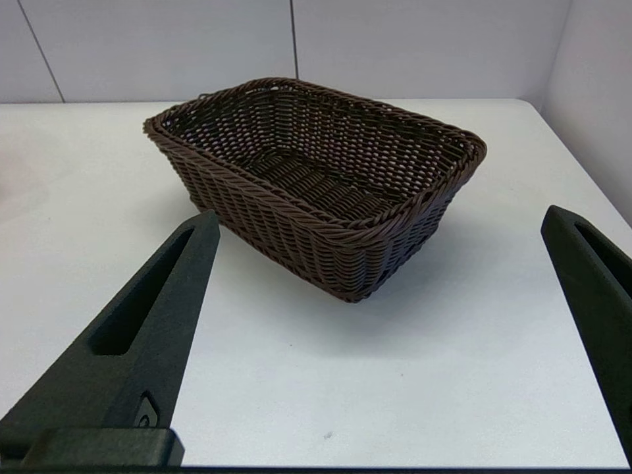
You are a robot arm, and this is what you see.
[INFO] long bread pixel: no long bread in this image
[INFO] the spot at [48, 49] distance to camera (centimetres): 70.3
